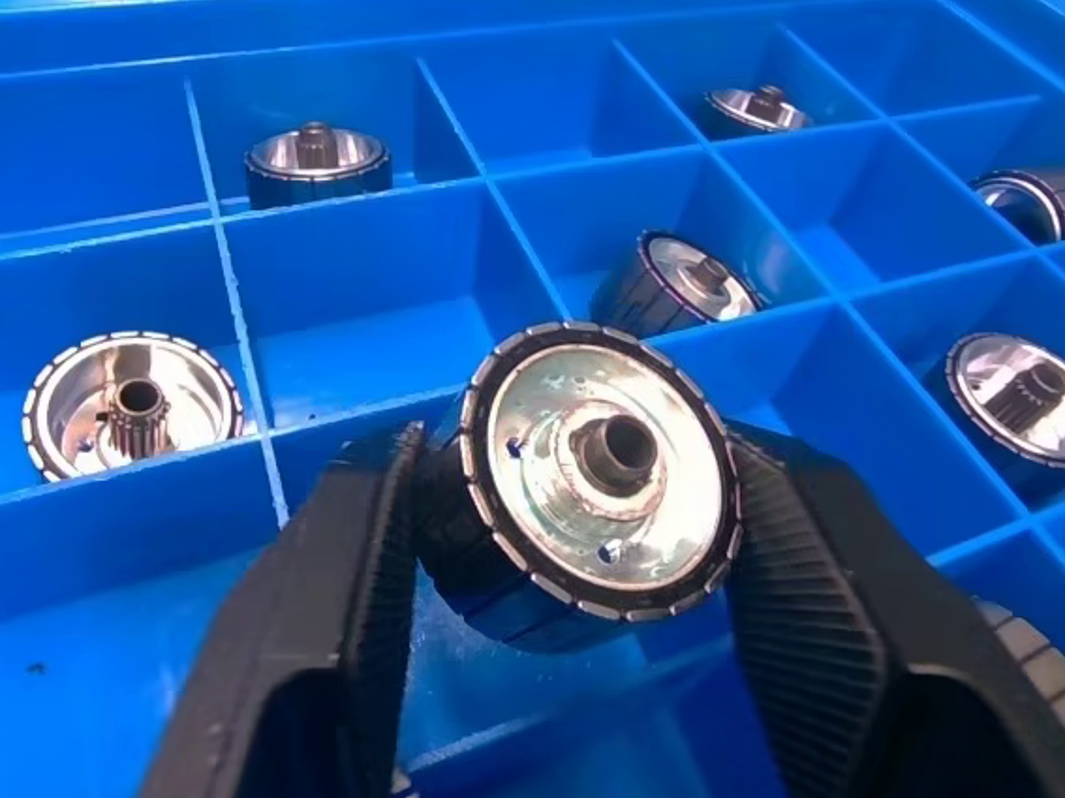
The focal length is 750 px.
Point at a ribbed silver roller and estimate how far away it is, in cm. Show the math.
Location: (581, 502)
Opposite edges: (517, 335), (620, 632)
Apparent size = sqrt((620 - 517)^2 + (632 - 335)^2) = 314 px
True size: about 3.6 cm
Depth = focal length * true size / apparent size = 750 * 3.6 / 314 = 8.6 cm
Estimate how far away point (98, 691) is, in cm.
12.1
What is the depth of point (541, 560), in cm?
7.8
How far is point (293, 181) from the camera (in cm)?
16.2
